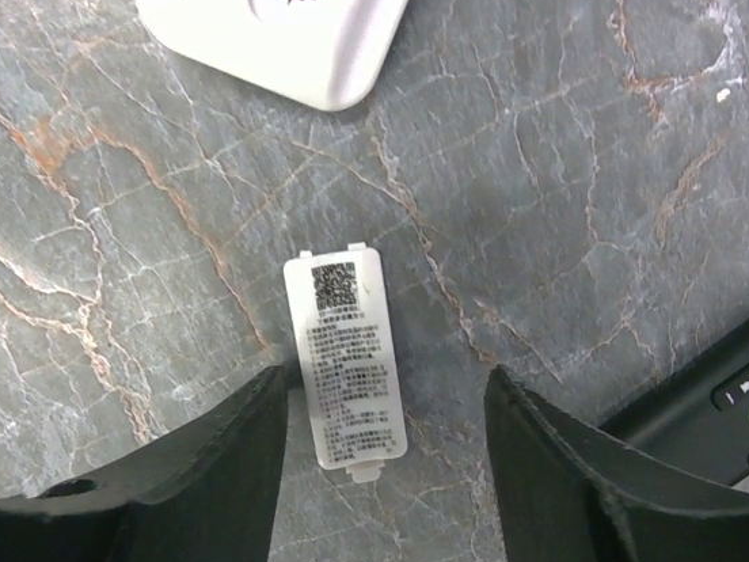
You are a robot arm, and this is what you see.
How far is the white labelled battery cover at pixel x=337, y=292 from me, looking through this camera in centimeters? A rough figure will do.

15

